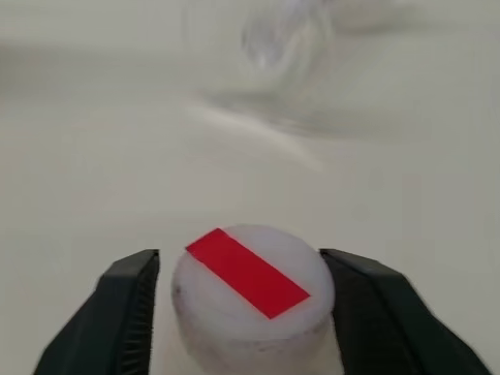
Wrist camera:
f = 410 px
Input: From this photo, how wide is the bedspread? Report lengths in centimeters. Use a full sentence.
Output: I don't see any bedspread in this image.
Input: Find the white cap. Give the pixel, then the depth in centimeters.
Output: (253,285), 8.6 cm
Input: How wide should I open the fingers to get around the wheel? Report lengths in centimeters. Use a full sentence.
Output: The camera can't see the wheel from here.
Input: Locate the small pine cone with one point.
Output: I can't tell, because I don't see any small pine cone.
